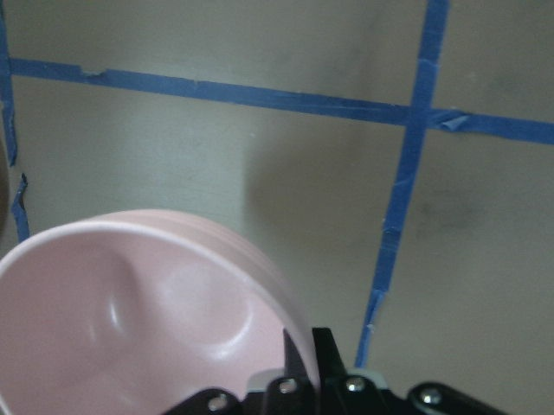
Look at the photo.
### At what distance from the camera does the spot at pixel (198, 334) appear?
0.179 m

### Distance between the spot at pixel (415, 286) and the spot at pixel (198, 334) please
0.124 m

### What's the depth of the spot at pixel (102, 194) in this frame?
0.254 m

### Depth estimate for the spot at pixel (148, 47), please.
0.217 m

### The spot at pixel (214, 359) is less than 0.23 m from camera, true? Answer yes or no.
yes

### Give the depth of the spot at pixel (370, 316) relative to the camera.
0.241 m

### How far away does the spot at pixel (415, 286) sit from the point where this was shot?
0.229 m

